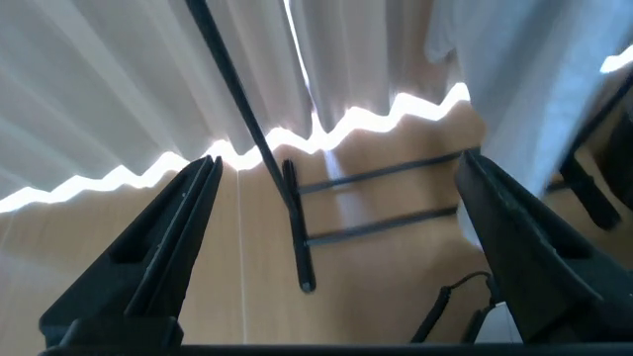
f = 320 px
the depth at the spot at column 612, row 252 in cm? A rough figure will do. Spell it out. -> seventy-four centimetres
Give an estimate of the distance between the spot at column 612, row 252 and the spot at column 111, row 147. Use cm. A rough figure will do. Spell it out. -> one hundred thirty-four centimetres
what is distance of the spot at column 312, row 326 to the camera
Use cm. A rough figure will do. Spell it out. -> seventy-five centimetres
